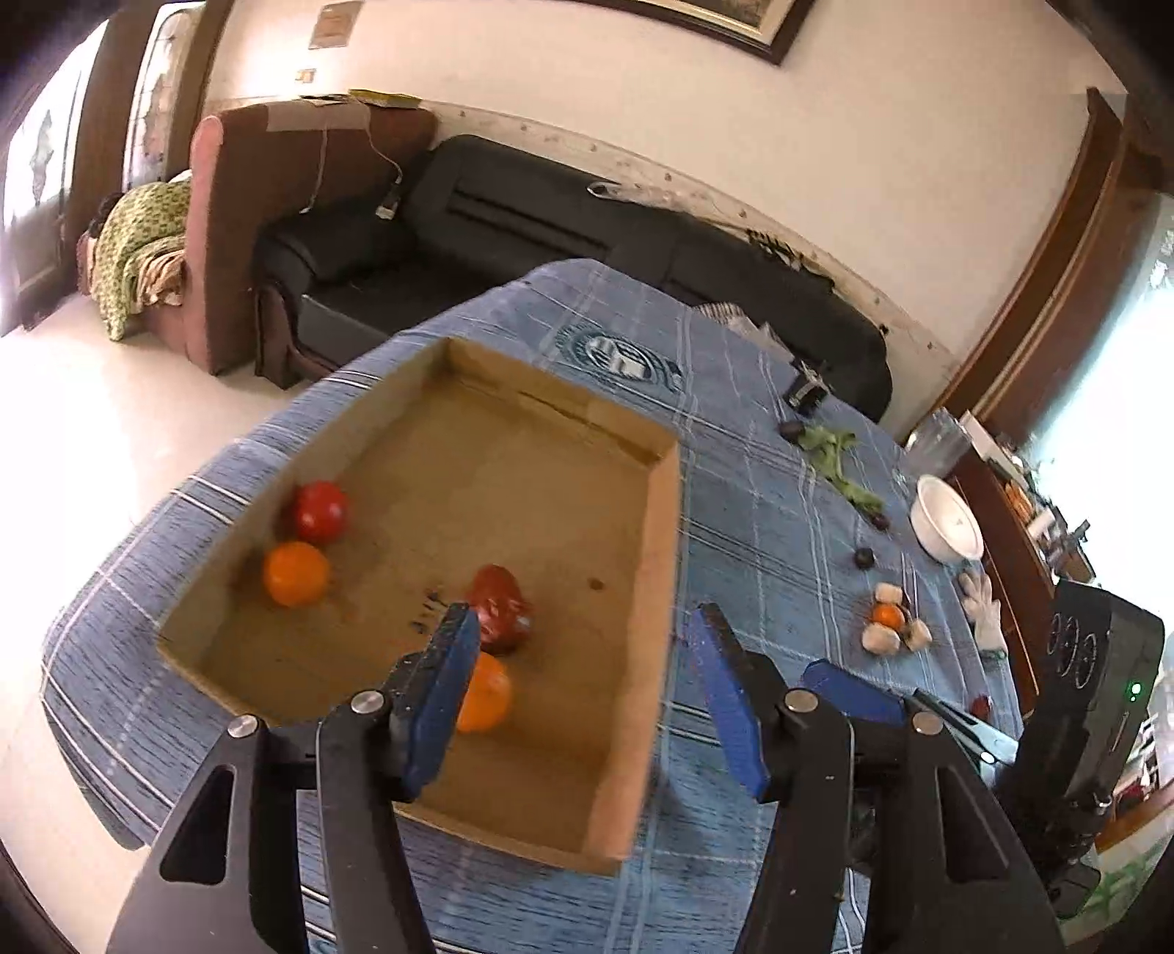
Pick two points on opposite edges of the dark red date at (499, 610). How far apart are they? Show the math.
True size: about 4.4 cm
Opposite edges: (486, 565), (512, 650)
Size in pixels = sqrt((512 - 486)^2 + (650 - 565)^2) = 89 px
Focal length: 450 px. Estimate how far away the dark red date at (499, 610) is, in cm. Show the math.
Distance from the camera = focal length * true size / size in pixels = 450 * 4.4 / 89 = 22.2 cm
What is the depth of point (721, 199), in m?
1.296
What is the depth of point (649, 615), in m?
0.242
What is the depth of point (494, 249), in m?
1.318
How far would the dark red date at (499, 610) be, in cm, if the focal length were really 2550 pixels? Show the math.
Distance from the camera = focal length * true size / size in pixels = 2550 * 4.4 / 89 = 126.1 cm
